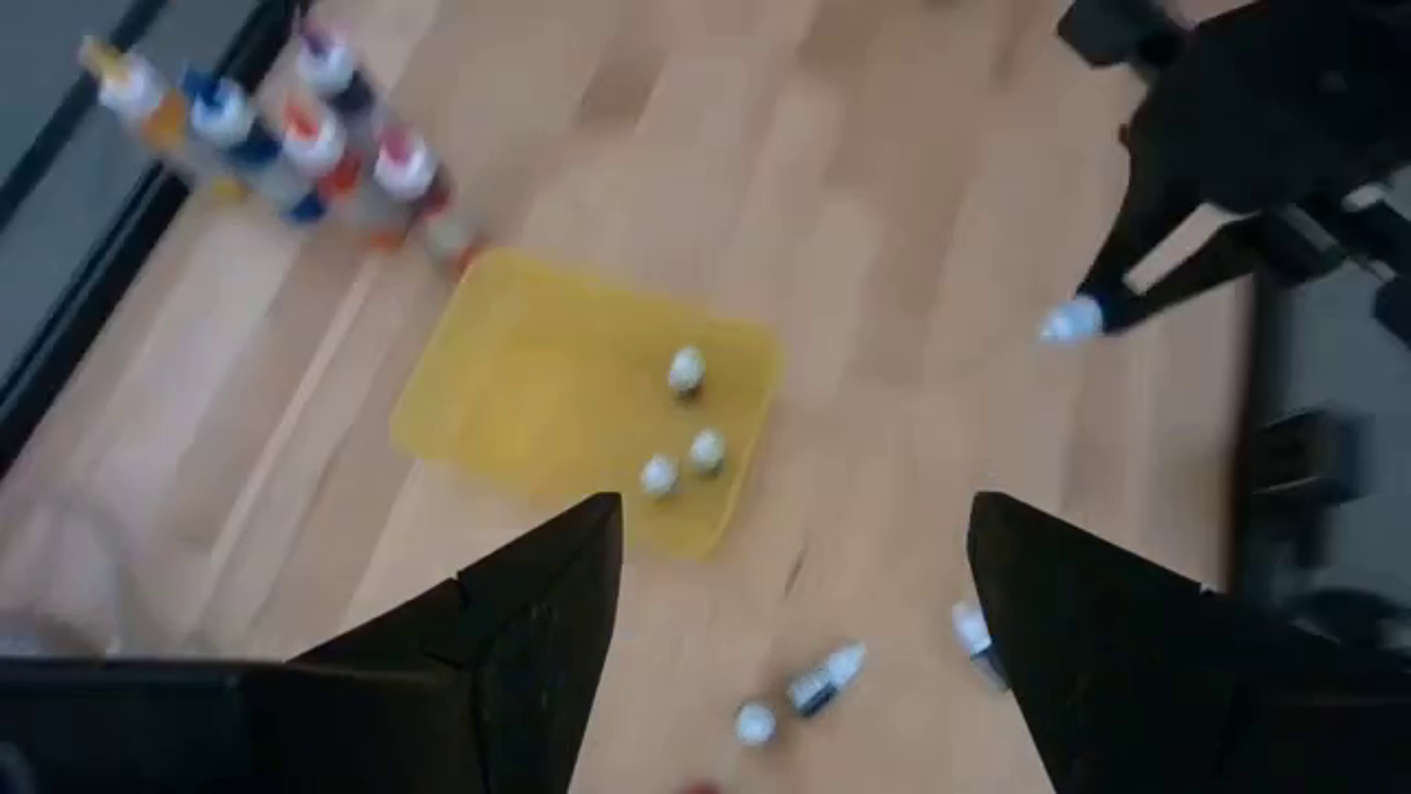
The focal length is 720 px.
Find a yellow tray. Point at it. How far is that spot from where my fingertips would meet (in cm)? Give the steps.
Where the fingertips would meet: pixel (777, 529), depth ≈ 11.0 cm
Yellow tray: pixel (536, 404), depth ≈ 44.9 cm
Ahead = object depth - fingertip depth = 44.9 - 11.0 = 33.9 cm
Right of the fingertips ≈ -12.0 cm
Down from the fingertips ≈ -1.9 cm
Distance = √(ahead² + right² + down²) = √(33.9² + (-12.0)² + (-1.9)²) = 36.0 cm
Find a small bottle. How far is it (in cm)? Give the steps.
Pixel: (816, 687)
Opposite edges: (794, 709), (858, 645)
Span in pixels = √((858 - 794)² + (709 - 645)²) = 91 px
Actual span ≈ 4.9 cm
Distance from the camera = focal length × actual span / span in pixels = 720 × 4.9 / 91 = 38.8 cm
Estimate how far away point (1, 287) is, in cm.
46.5
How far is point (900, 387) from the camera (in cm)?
44.8
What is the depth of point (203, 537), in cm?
42.3
